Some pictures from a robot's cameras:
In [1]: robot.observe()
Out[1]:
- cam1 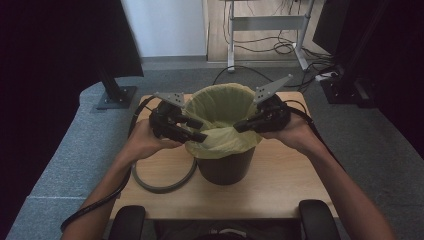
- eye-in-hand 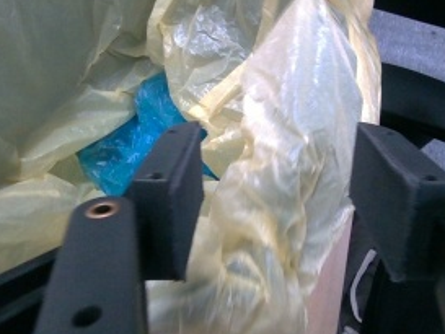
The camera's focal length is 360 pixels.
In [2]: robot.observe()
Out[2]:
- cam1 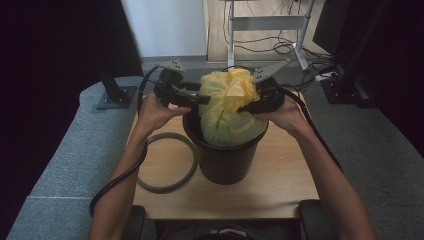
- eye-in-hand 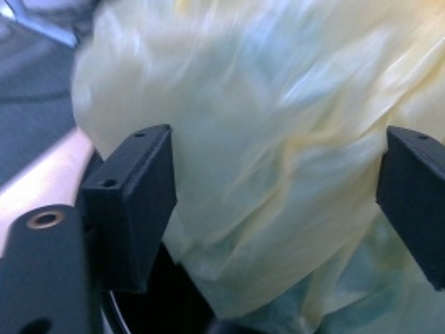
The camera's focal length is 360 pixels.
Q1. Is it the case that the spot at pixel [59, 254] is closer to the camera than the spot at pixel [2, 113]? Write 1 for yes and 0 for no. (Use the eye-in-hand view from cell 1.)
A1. 1

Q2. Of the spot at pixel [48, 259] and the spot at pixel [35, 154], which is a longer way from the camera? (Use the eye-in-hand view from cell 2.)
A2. the spot at pixel [35, 154]

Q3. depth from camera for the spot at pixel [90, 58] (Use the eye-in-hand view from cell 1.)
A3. 0.291 m

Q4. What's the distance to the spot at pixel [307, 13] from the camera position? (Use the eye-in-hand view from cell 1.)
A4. 0.154 m

